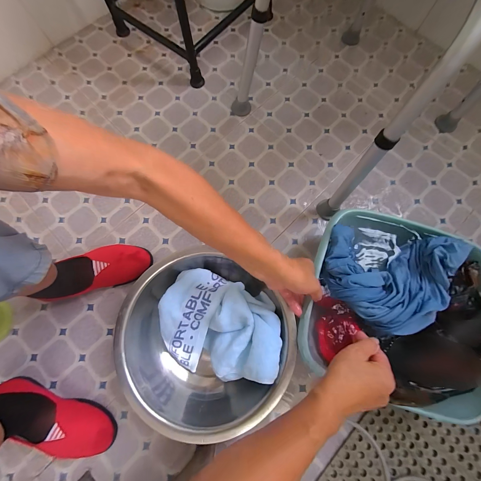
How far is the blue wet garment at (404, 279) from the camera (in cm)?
36.9
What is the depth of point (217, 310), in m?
0.396
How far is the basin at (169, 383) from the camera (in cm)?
44.0
